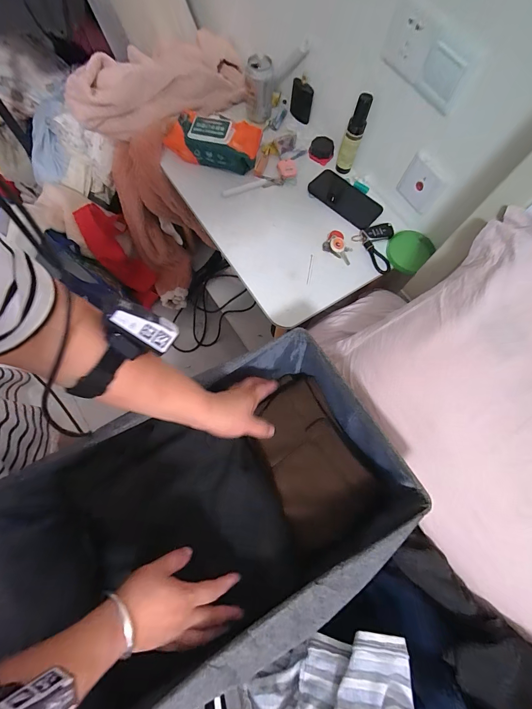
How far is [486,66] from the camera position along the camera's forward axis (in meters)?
0.49

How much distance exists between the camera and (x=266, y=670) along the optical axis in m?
0.42

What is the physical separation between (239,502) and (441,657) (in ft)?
1.04

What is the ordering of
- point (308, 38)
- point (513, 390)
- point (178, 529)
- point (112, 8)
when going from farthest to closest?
1. point (112, 8)
2. point (308, 38)
3. point (178, 529)
4. point (513, 390)

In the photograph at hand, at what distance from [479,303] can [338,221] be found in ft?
1.26

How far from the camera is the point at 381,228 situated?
2.199 ft

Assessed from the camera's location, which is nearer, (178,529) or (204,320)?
(178,529)

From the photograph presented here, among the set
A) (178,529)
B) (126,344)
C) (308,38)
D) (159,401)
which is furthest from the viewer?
(308,38)

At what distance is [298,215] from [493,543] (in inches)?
26.46

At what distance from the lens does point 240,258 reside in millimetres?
645

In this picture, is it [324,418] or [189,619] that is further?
[324,418]

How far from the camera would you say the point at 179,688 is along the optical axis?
30.1 centimetres

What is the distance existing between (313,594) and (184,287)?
0.98 meters

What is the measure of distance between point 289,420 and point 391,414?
16.0 centimetres

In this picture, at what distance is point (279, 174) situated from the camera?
2.348 ft

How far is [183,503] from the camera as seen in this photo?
0.46m

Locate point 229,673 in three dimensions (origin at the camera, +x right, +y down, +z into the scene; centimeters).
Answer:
(-3.7, 32.6, 31.7)

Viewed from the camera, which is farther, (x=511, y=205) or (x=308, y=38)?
(x=308, y=38)

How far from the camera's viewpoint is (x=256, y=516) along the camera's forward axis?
0.44 m

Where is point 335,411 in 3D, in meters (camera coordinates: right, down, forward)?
(0.114, 0.094, 0.515)

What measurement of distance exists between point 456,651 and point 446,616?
0.03 meters

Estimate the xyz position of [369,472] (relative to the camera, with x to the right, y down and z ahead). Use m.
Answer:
(0.153, 0.175, 0.460)

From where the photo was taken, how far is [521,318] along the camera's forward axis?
37.9 centimetres
